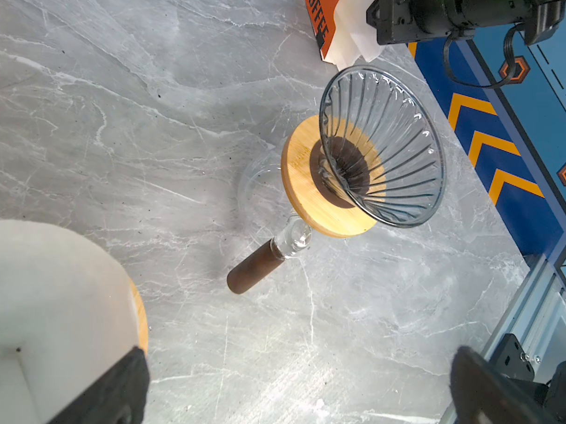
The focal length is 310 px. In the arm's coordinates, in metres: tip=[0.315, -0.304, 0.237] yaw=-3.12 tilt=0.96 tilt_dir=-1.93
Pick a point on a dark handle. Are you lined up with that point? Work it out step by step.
Dark handle: pixel (265, 259)
Spot straight below the gripper: (176, 343)
Offset right in the image ≈ 0.046 m
Offset up in the image ≈ 0.058 m
Image right, in the arm's axes = (cos(yaw), sin(yaw)) = (cos(-3.12), sin(-3.12)) = (-1.000, -0.022)
Image up, in the arm's axes = (-sin(yaw), cos(yaw)) = (0.022, -1.000)
Move = offset right × image right + offset up × image up = 0.046 × (-1.000, -0.022) + 0.058 × (0.022, -1.000) = (-0.045, -0.059) m
New position = tip + move = (0.315, -0.304) + (-0.045, -0.059) = (0.270, -0.363) m
Distance to move = √((-0.045)² + (-0.059)²) = 0.074 m
Lined up (within 0.02 m)? 0.074 ≥ 0.02, so no
